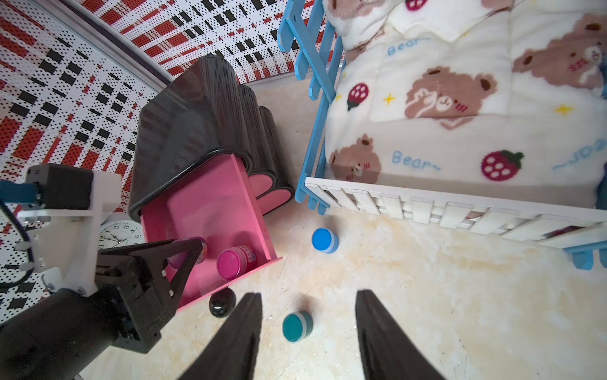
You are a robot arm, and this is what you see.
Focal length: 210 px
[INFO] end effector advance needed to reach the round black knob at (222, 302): 10.1 cm
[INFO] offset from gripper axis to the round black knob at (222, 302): left: 9.7 cm; down: 13.4 cm
